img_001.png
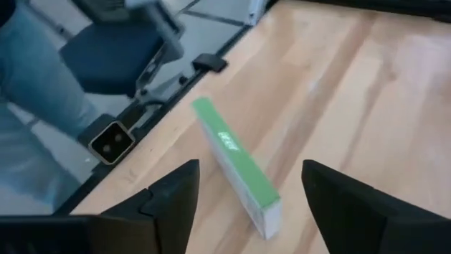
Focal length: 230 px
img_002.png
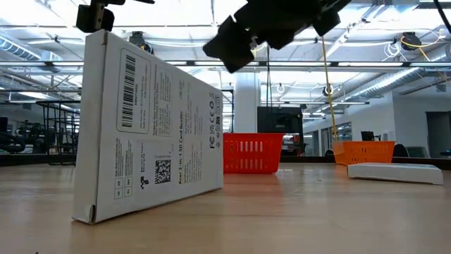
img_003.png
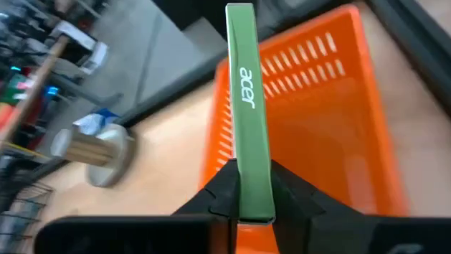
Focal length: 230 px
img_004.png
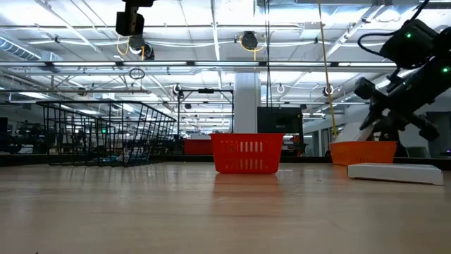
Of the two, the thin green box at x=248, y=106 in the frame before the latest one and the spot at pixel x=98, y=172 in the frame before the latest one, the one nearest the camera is the thin green box at x=248, y=106 in the frame before the latest one.
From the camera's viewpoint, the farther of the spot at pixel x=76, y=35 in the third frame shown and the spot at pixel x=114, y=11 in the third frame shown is the spot at pixel x=114, y=11 in the third frame shown.
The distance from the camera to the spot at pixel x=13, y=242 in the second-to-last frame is 458 millimetres.
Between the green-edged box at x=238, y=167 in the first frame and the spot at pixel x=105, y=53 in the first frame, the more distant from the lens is the spot at pixel x=105, y=53 in the first frame.
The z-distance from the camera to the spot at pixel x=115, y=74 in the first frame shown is 937 millimetres.
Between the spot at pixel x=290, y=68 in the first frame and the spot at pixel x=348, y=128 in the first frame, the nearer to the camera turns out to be the spot at pixel x=348, y=128 in the first frame.
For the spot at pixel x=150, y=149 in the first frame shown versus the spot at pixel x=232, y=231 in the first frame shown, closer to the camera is the spot at pixel x=232, y=231 in the first frame shown.
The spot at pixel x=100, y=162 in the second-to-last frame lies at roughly 336 millimetres from the camera.
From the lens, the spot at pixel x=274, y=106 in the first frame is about 308 millimetres away.
